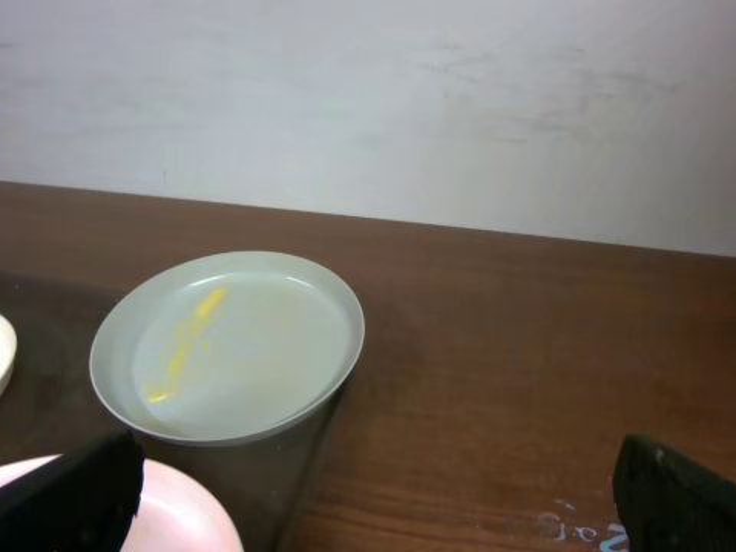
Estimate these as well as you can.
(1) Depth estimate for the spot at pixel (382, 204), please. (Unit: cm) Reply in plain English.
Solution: I'd estimate 61.1 centimetres.
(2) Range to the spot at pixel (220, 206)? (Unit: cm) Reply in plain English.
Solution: About 63.0 centimetres.
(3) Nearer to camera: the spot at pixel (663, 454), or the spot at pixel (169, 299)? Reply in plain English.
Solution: Should be the spot at pixel (663, 454).
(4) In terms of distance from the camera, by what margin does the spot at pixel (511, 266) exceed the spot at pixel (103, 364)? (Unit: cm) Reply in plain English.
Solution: My estimate is 19.0 centimetres.
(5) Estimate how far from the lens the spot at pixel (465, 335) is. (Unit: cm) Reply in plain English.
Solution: 41.5 centimetres from the camera.
